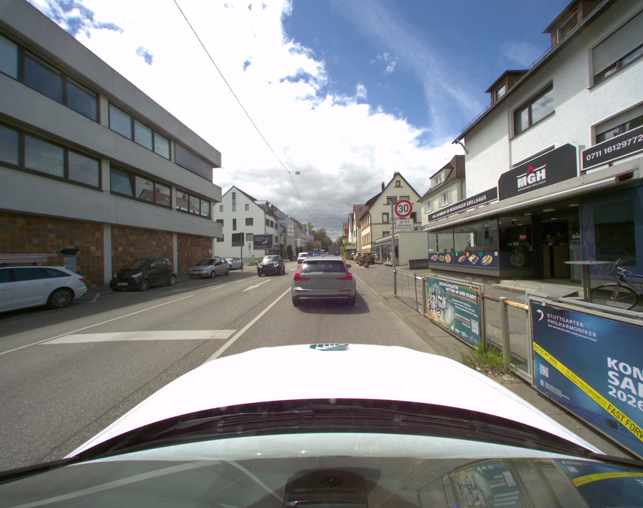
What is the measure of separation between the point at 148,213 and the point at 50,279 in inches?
361

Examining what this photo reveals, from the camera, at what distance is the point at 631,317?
188 inches

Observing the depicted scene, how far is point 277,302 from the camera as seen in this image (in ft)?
25.0

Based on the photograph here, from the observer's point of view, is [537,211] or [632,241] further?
[537,211]

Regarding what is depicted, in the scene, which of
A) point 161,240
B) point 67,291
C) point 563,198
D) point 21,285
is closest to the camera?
point 563,198

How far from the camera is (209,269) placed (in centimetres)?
1727

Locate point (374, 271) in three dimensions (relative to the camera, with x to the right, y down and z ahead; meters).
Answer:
(3.85, 1.45, 18.91)

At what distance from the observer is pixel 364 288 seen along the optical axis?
1052 centimetres

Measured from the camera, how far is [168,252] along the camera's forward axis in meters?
18.1

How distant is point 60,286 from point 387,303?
10.5 m

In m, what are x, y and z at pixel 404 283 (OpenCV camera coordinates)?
(3.65, 1.40, 11.19)

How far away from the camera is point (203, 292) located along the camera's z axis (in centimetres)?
1025

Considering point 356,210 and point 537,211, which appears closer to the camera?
point 537,211

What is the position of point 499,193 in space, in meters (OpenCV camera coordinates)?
(6.48, -2.17, 8.98)

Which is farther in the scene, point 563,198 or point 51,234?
point 51,234

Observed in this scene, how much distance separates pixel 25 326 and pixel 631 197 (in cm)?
1410

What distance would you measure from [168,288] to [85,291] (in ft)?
13.2

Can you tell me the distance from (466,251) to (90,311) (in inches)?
640

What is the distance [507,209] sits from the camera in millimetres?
7979

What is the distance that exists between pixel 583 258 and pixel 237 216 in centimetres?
5260

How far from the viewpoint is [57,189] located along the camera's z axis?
10.9 meters

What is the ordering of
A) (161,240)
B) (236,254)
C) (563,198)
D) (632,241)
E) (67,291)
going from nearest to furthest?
(632,241)
(563,198)
(67,291)
(161,240)
(236,254)

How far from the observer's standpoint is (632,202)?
5.00 m
